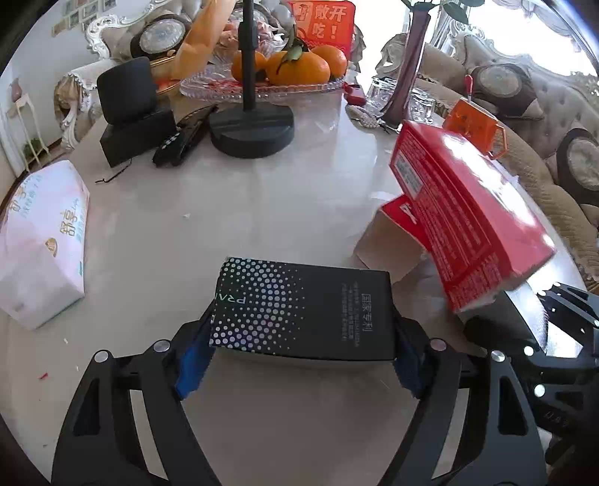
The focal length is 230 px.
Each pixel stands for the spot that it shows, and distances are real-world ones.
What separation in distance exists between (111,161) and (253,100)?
0.625 feet

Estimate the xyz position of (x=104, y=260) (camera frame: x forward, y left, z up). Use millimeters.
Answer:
(131, 151, -13)

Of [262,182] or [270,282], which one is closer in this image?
[270,282]

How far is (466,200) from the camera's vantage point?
7.0cm

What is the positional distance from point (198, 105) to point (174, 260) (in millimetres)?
277

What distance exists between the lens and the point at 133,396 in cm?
8.1

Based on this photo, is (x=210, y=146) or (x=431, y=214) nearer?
(x=431, y=214)

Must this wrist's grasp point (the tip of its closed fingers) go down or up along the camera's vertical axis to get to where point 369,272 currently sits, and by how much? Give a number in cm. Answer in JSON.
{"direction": "up", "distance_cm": 2.2}

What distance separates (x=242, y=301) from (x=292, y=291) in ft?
0.07

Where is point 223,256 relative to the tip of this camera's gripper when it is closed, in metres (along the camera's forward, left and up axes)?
(0.013, 0.049, 0.026)

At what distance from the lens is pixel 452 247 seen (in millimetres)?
80

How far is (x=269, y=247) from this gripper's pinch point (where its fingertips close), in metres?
0.04

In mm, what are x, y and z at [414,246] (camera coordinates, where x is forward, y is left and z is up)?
(102, -56, -1)

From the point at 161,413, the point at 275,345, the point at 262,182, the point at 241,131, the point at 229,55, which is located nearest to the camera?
the point at 161,413

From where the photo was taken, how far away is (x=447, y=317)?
0.407 feet

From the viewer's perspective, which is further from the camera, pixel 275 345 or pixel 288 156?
pixel 288 156

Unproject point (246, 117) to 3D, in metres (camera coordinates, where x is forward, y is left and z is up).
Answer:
(0.230, 0.059, 0.143)

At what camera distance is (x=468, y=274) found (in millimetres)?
70

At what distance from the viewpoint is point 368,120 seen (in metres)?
0.28

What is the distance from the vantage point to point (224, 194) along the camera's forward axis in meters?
0.18

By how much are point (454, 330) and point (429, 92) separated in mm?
1061

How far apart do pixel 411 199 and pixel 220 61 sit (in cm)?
56.3

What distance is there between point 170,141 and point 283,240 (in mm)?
186

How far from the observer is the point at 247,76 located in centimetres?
20.6

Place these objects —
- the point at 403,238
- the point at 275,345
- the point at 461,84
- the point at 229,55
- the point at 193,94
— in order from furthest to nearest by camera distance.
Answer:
1. the point at 461,84
2. the point at 229,55
3. the point at 193,94
4. the point at 403,238
5. the point at 275,345

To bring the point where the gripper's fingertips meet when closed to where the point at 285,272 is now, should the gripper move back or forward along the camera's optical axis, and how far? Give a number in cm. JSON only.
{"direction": "back", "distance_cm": 3.7}

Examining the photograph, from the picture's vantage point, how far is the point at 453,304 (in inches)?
3.10
